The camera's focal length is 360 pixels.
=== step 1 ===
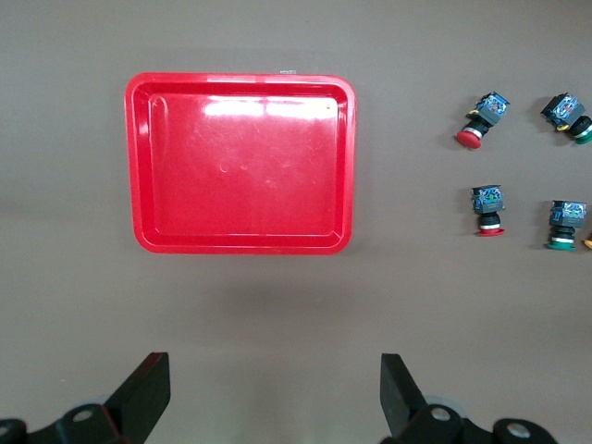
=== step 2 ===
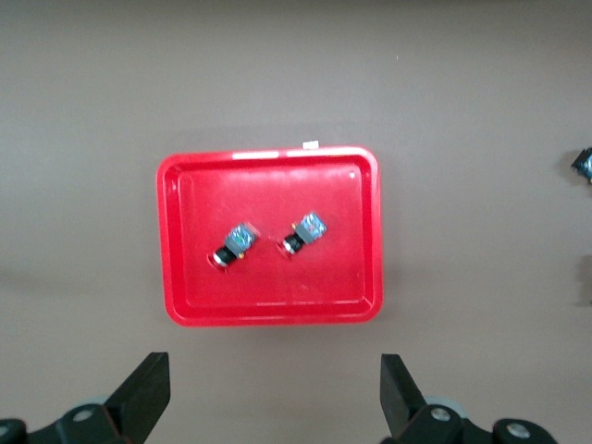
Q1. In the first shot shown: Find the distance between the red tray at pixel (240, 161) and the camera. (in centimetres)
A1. 55.3 centimetres

